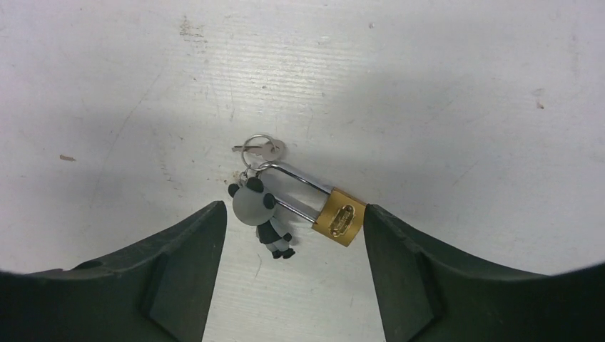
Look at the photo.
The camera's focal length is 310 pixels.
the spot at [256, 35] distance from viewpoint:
18.2 cm
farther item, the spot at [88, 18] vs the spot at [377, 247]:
the spot at [88, 18]
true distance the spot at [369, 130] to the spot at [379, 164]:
2.2 cm
